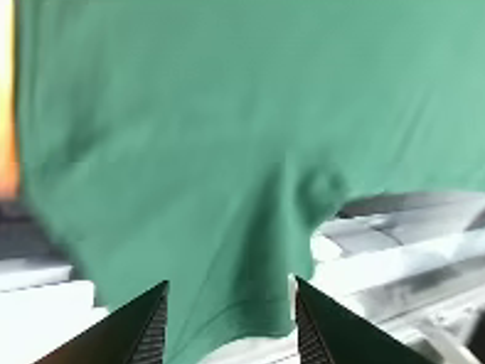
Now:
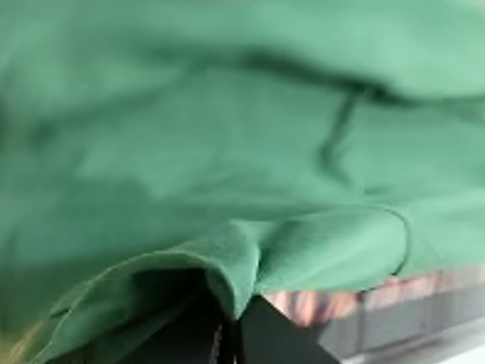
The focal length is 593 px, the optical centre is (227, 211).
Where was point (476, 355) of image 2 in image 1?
out of view
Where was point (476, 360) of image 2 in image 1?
out of view
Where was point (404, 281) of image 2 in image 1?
[454, 148]
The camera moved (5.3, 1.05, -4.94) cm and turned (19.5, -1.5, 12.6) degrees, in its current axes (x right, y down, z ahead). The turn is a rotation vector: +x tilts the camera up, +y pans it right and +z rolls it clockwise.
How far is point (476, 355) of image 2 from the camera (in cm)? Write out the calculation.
In image 1: out of view, so can't triangulate
Estimated depth ≈ 67.1 cm
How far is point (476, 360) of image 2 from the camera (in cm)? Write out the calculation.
In image 1: out of view, so can't triangulate
Estimated depth ≈ 67.1 cm
